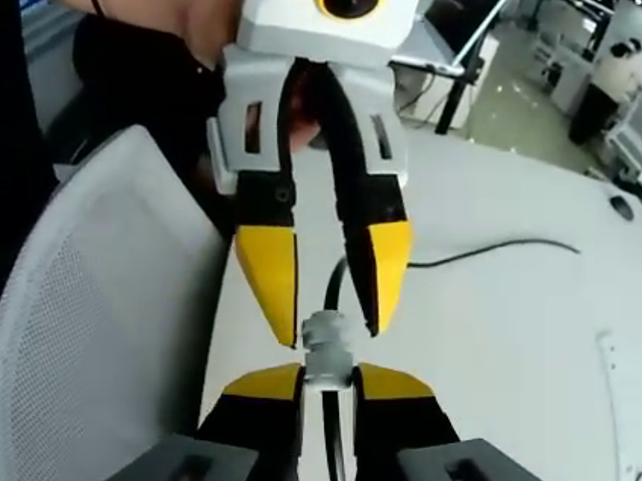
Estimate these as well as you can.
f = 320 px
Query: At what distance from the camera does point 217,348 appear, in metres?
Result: 0.305 m
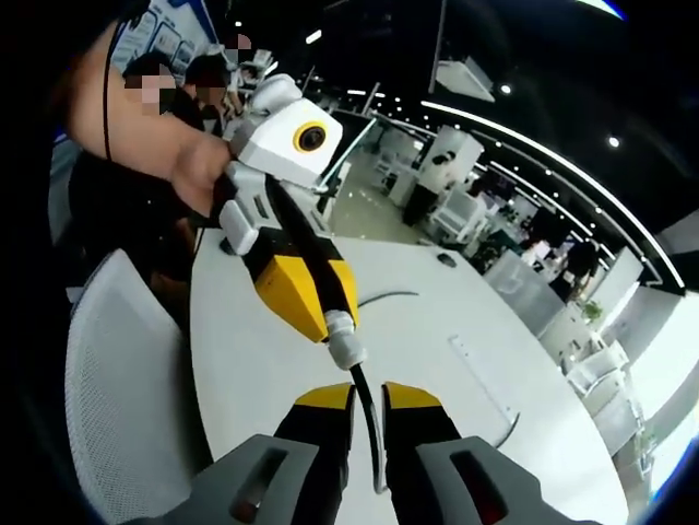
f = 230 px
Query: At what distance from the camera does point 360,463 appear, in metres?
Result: 0.251 m
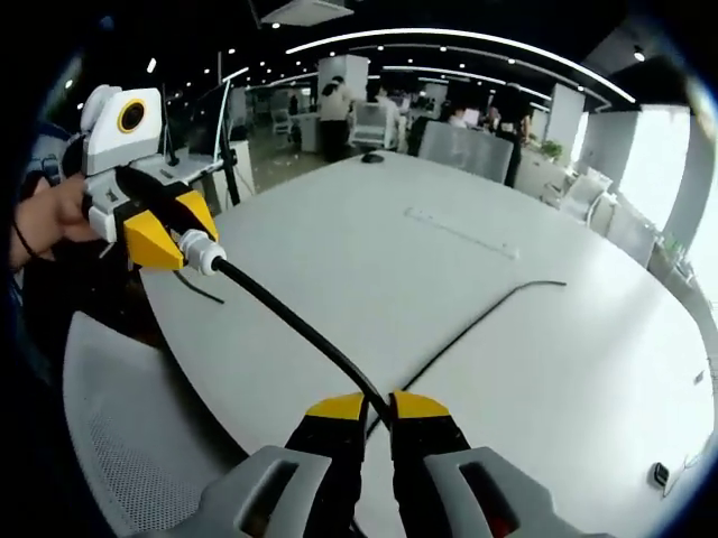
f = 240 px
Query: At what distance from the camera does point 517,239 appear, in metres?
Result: 0.544 m
